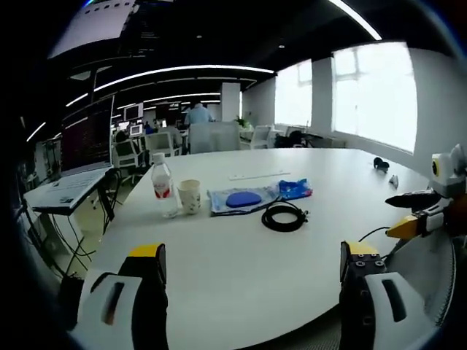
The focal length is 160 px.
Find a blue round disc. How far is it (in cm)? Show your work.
Pixel: (238, 200)
Opposite edges: (226, 201), (260, 196)
Span in pixels = sqrt((260 - 226)**2 + (201 - 196)**2) = 34 px
Physical span ~ 10.4 cm
Depth = focal length * physical span / span in pixels = 160 * 10.4 / 34 = 48.9 cm
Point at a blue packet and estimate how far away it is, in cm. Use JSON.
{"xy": [290, 189], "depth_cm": 53.1}
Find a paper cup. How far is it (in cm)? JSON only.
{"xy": [187, 195], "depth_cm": 37.8}
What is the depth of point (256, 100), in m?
5.41
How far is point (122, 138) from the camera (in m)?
1.95
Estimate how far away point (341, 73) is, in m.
2.06
